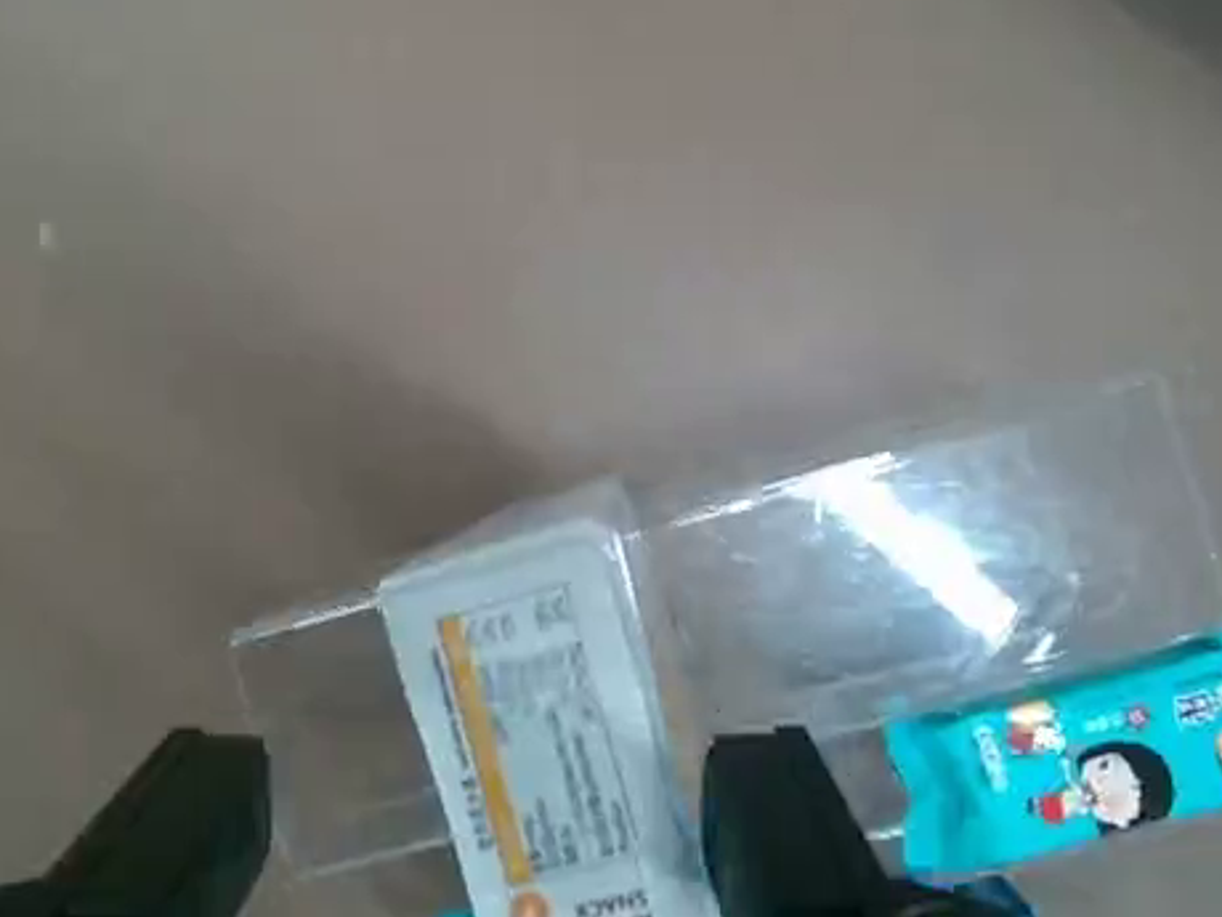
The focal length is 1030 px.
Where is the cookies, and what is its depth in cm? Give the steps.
Position in the image: (545, 761)
Endpoints: (450, 830), (673, 778)
Size in the image = √((673 - 450)² + (830 - 778)²) = 229 px
True size ≈ 3.3 cm
Depth = focal length × true size / size in the image = 1030 × 3.3 / 229 = 14.8 cm
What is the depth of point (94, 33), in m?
0.47
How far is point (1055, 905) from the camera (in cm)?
44.2
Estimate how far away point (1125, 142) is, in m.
0.44
